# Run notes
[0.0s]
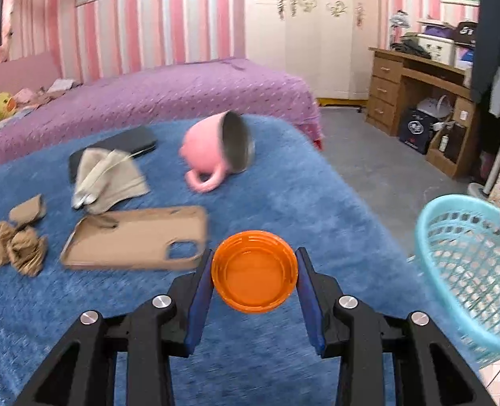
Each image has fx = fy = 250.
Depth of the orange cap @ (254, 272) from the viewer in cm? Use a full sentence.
The photo places the orange cap @ (254, 272) at a depth of 11.8 centimetres.
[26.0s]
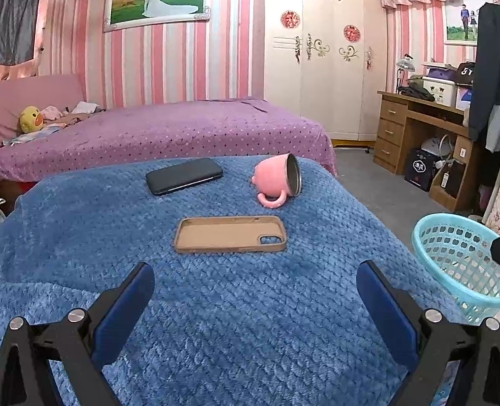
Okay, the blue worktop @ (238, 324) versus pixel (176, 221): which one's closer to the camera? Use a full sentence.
In the depth comparison of the blue worktop @ (238, 324) and pixel (176, 221), the closer one is the blue worktop @ (238, 324).
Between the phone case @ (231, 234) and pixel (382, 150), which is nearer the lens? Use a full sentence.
Of pixel (382, 150) and the phone case @ (231, 234), the shallower in depth is the phone case @ (231, 234).
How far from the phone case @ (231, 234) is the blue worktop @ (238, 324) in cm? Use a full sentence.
As the crow flies, the blue worktop @ (238, 324) to the phone case @ (231, 234) is 15.3 centimetres.
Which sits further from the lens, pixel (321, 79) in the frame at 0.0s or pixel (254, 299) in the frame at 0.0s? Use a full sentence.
Of pixel (254, 299) in the frame at 0.0s and pixel (321, 79) in the frame at 0.0s, the camera is farther from pixel (321, 79) in the frame at 0.0s.
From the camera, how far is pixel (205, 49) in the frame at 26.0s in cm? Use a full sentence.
Seen from the camera, pixel (205, 49) in the frame at 26.0s lies at a depth of 254.7 centimetres.
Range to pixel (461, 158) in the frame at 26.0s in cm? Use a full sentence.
Pixel (461, 158) in the frame at 26.0s lies at roughly 126.4 centimetres from the camera.
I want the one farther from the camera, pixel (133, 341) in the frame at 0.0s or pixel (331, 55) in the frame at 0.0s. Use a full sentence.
Of pixel (133, 341) in the frame at 0.0s and pixel (331, 55) in the frame at 0.0s, the camera is farther from pixel (331, 55) in the frame at 0.0s.
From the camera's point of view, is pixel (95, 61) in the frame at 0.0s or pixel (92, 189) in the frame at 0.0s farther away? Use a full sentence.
Checking pixel (92, 189) in the frame at 0.0s against pixel (95, 61) in the frame at 0.0s, the farther from the camera turns out to be pixel (95, 61) in the frame at 0.0s.
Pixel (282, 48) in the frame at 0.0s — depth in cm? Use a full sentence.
The distance from the camera to pixel (282, 48) in the frame at 0.0s is 206.9 centimetres.
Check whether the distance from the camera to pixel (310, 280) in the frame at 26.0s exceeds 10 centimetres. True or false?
True
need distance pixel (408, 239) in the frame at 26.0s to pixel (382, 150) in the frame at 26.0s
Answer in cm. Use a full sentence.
The segment joining pixel (408, 239) in the frame at 26.0s and pixel (382, 150) in the frame at 26.0s has a length of 133.5 centimetres.
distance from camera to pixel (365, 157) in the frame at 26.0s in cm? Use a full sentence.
The depth of pixel (365, 157) in the frame at 26.0s is 243.9 centimetres.
